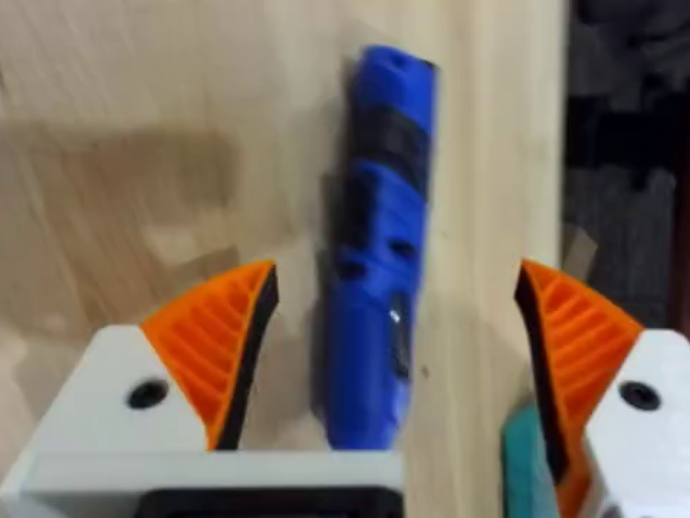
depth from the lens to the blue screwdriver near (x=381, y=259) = 20cm.
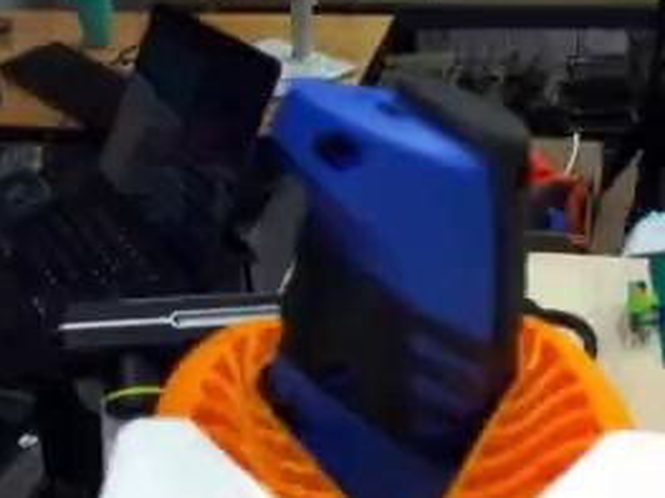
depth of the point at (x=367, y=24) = 186cm.
